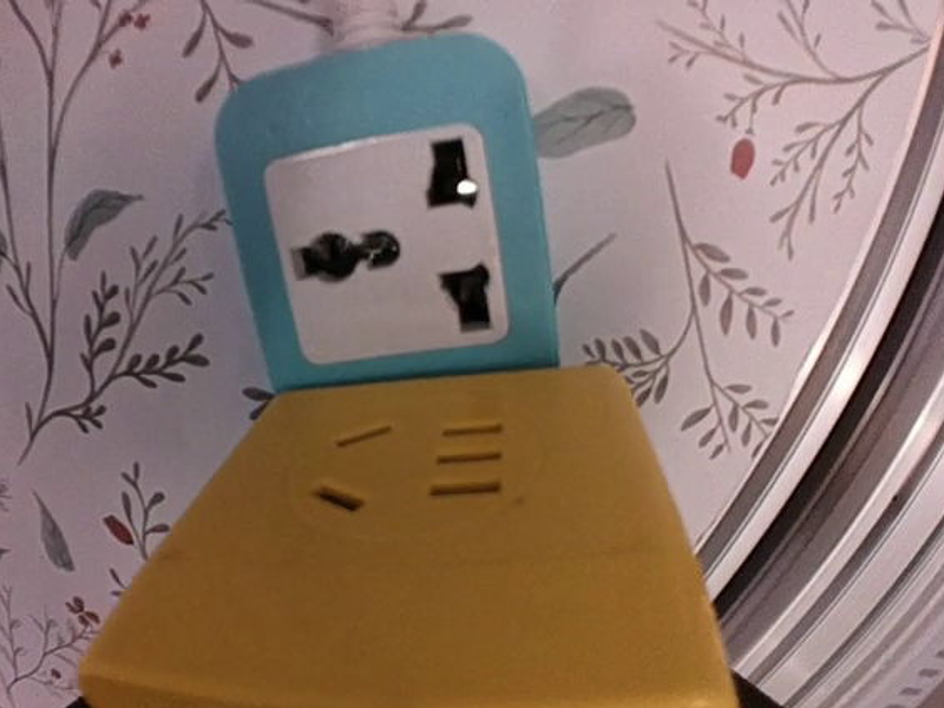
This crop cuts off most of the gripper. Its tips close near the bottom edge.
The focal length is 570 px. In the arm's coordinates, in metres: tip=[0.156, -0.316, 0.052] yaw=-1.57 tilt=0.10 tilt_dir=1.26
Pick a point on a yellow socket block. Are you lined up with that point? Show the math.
Yellow socket block: at (429, 595)
Where the gripper would land: (443, 523)
Gap right in the image ≈ 0.003 m
Gap up in the image ≈ 0.051 m (measured parallel to the ground, though from here the point appears below the landing spot)
Image right, in the arm's axes = (cos(yaw), sin(yaw)) = (cos(-1.57), sin(-1.57)) = (0.001, -1.000)
Image up, in the arm's axes = (-sin(yaw), cos(yaw)) = (1.000, 0.001)
Move = gap right · image right + gap up · image up = 0.003 · (0.001, -1.000) + 0.051 · (1.000, 0.001) = (0.051, -0.003) m
Goal = tip + move = (0.156, -0.316) + (0.051, -0.003) = (0.207, -0.319) m
Distance to move = √(0.051² + (-0.003)²) = 0.051 m
Lined up (within 0.02 m)? 0.051 ≥ 0.02, so no
